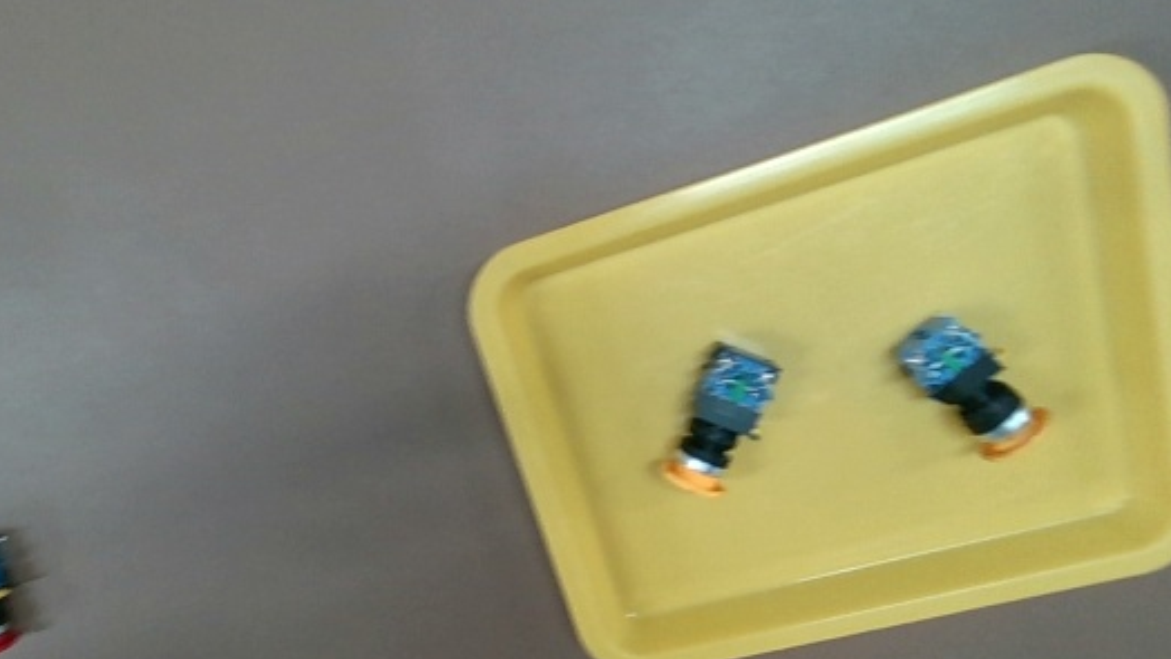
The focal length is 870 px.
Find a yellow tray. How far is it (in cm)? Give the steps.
Position in the image: (1011, 208)
Edge pixels: (799, 153), (951, 611)
Span in the image = sqrt((951 - 799)^2 + (611 - 153)^2) = 483 px
Real span: about 25.9 cm
Distance from the camera = focal length * real span / span in the image = 870 * 25.9 / 483 = 46.7 cm
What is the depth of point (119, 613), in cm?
59.3
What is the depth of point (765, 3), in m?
0.416
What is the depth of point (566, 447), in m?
0.502
